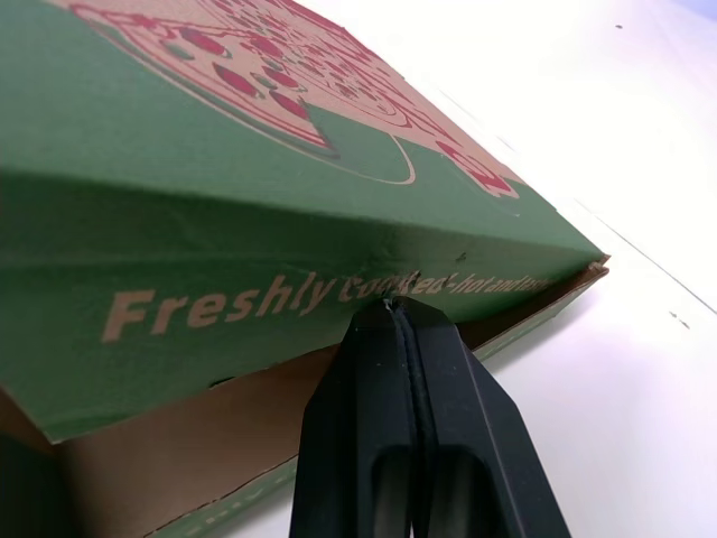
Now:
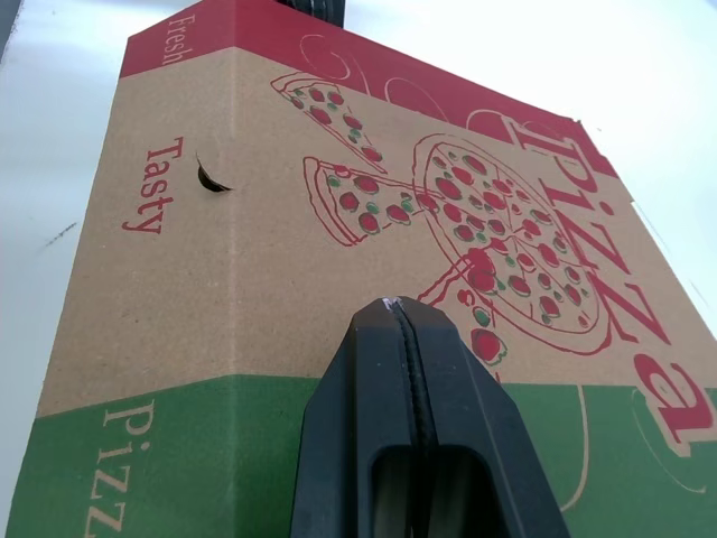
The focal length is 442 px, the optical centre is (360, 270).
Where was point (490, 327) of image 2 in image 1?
hidden
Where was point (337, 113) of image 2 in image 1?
out of view
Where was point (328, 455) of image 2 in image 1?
on the gripper
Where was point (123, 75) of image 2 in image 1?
out of view
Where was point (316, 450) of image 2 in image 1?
on the gripper
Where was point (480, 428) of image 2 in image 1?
on the gripper
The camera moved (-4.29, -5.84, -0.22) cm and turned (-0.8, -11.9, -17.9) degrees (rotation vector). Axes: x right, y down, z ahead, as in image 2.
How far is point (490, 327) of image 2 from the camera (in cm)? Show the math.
Match in image 1: hidden, so can't triangulate
Depth ≈ 13.0 cm
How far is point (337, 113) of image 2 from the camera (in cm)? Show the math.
Match in image 1: out of view, so can't triangulate
Depth ≈ 15.5 cm
